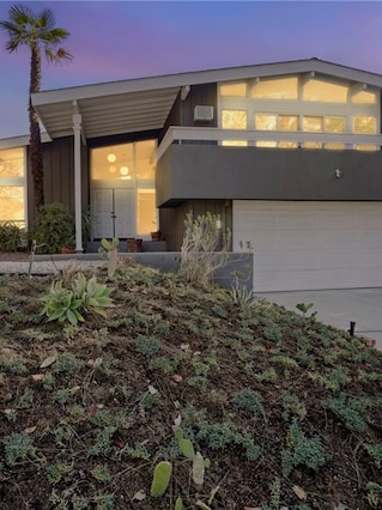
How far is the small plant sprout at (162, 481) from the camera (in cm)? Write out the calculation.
Edge pixels: (163, 460), (157, 497)
Actual span ≈ 15.2 cm
Span in pixels = sqrt((163 - 157)^2 + (497 - 460)^2) = 37 px
Focal length ≈ 370 px
Depth = focal length * actual span / span in pixels = 370 * 15.2 / 37 = 152.0 cm
